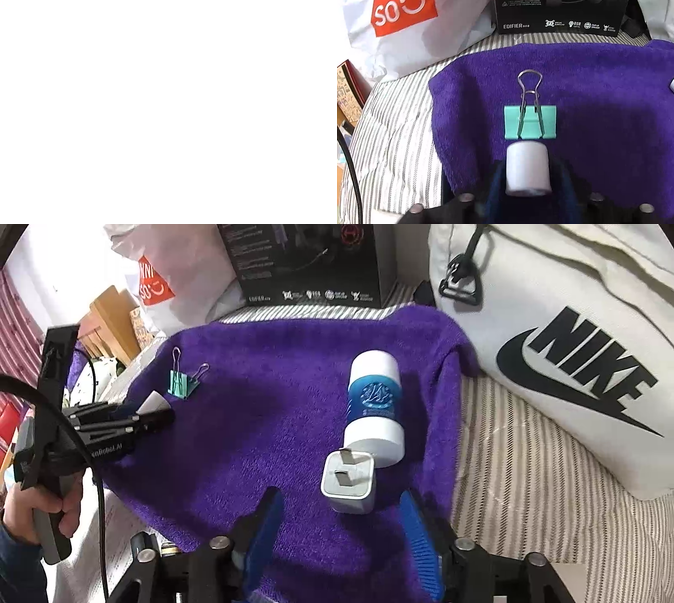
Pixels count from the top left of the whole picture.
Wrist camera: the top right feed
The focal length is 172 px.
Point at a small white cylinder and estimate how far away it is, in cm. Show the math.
Location: (528, 169)
Endpoints: (528, 140), (528, 196)
Size in the image = 196 - 140 = 56 px
True size ≈ 3.5 cm
Depth = focal length · true size / size in the image = 172 · 3.5 / 56 = 10.8 cm
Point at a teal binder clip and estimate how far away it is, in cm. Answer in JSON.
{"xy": [530, 121], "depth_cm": 13.5}
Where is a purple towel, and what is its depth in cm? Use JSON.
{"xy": [603, 123], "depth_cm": 14.9}
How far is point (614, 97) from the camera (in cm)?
16.7
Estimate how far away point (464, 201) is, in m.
0.073
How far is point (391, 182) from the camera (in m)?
0.119
